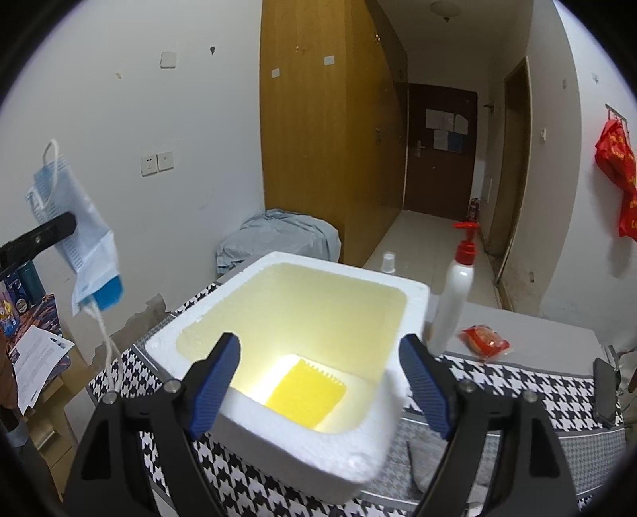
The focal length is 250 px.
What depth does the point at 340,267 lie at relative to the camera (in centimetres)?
24.1

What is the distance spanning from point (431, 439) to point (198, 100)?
145.7cm

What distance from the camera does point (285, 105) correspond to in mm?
1217

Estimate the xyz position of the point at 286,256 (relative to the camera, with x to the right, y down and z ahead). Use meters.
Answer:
(-0.035, -0.016, 0.262)

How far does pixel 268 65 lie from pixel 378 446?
1.75m

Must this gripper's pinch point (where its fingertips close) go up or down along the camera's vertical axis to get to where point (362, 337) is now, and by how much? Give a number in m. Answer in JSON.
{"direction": "down", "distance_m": 0.033}

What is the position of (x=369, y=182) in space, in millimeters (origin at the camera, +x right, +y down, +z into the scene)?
(383, -670, 1747)

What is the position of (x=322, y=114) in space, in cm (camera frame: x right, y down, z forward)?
(2.1, -87.2, 116.2)

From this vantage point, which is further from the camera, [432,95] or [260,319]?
[432,95]

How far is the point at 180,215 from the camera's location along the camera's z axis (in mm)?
1042

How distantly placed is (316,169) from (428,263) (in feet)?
4.66

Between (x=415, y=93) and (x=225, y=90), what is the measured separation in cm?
299.8

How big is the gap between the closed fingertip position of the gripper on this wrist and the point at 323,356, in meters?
0.17

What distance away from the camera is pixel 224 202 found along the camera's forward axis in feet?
4.24

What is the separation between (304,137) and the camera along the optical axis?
1279mm

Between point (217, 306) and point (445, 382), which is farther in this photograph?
point (217, 306)

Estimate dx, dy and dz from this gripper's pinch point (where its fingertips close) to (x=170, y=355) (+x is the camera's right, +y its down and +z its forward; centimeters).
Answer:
(-10.1, 2.1, 0.6)

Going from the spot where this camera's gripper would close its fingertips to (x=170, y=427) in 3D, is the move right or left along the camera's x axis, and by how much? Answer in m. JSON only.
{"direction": "left", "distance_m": 0.044}

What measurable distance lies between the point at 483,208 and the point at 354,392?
3.35 metres

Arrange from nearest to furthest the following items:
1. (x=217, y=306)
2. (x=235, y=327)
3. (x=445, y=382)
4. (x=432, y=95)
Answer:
1. (x=445, y=382)
2. (x=217, y=306)
3. (x=235, y=327)
4. (x=432, y=95)

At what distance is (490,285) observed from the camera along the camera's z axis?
5.871ft

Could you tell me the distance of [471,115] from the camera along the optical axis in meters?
2.43

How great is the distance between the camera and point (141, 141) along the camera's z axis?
72.4 centimetres

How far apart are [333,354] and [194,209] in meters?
1.14

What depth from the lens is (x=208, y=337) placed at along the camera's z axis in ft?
0.60

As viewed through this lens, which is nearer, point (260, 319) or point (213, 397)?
point (213, 397)

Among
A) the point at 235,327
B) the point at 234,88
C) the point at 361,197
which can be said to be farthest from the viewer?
the point at 361,197
